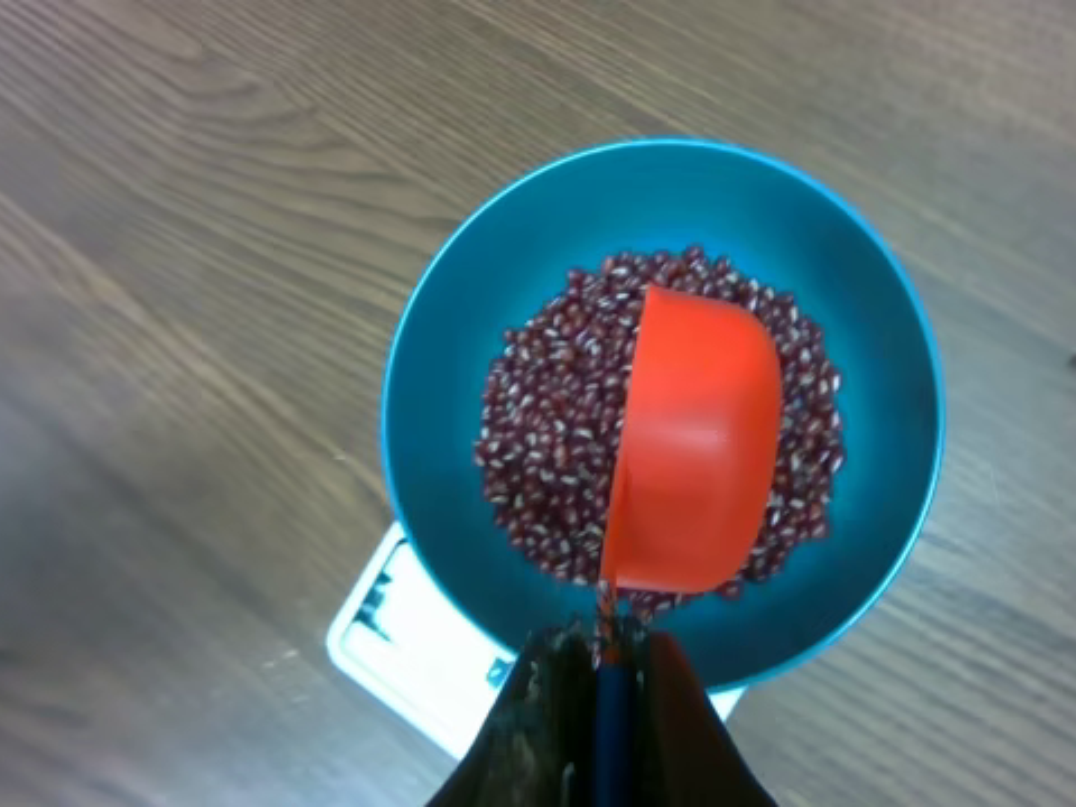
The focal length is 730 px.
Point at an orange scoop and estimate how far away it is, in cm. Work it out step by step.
Pixel: (705, 384)
Endpoints: (674, 591), (721, 303)
Span in the image = √((721 − 674)² + (591 − 303)²) = 292 px
Real span ≈ 5.6 cm
Depth = focal length × real span ÷ span in the image = 730 × 5.6 ÷ 292 = 14.0 cm
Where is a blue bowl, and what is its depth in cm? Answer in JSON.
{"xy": [644, 193], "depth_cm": 24.7}
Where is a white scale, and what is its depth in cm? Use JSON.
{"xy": [411, 648], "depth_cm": 29.5}
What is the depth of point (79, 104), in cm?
37.8
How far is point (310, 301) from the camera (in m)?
0.34
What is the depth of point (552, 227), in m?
0.25
